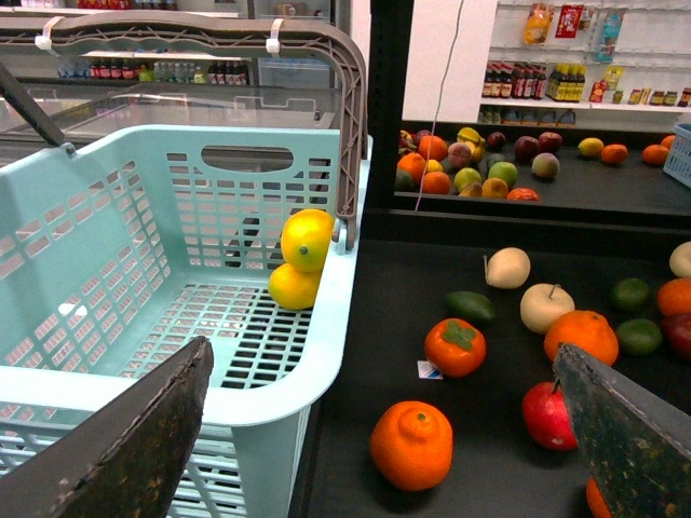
* **camera depth of point [121, 446]:** 6.7 centimetres
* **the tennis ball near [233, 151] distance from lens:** can't see any tennis ball
* **pale teal plastic basket position in the image:** [130, 215]
* **which farther point [349, 104] vs point [587, 149]:** point [587, 149]
